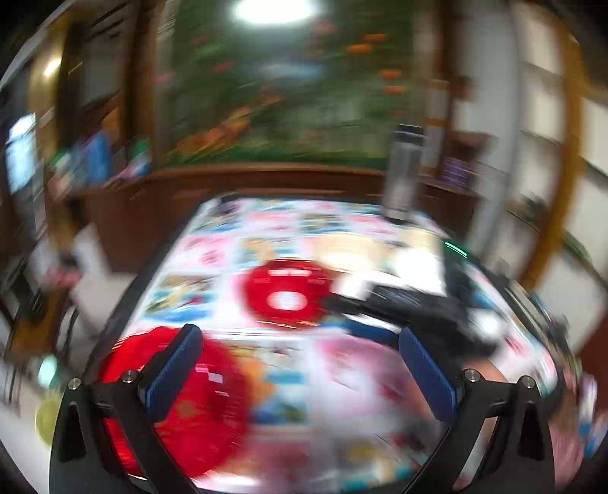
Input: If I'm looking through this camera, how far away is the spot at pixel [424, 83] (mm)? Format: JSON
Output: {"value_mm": 1122}
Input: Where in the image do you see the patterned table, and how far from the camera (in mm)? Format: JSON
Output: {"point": [342, 372], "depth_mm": 280}
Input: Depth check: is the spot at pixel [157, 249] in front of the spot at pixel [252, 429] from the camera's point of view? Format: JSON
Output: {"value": false}
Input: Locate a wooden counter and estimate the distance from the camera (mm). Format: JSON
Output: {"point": [243, 182], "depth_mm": 1363}
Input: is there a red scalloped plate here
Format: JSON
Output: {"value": true}
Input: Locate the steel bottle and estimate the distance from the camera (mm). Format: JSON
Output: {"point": [403, 171], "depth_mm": 600}
